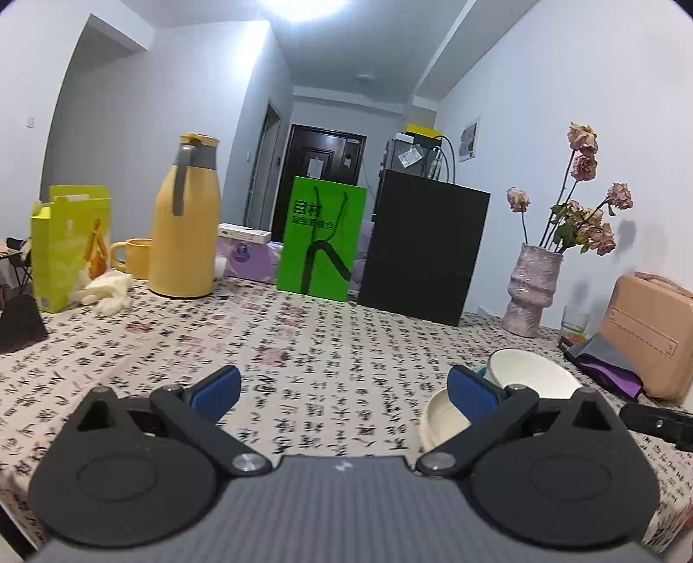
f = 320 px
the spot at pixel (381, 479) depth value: 2 inches
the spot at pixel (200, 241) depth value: 23 inches
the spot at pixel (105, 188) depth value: 20 inches
